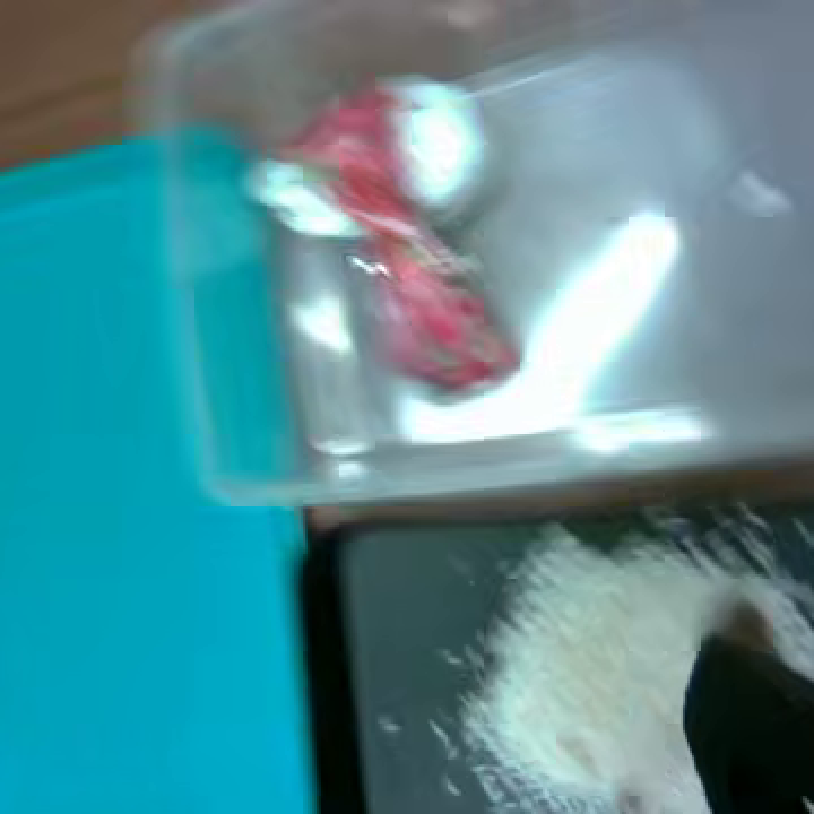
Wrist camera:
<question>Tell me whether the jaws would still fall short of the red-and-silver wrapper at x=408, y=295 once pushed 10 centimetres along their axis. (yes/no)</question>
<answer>yes</answer>
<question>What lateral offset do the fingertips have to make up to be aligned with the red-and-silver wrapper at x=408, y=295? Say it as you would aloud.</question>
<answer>three centimetres to the right</answer>
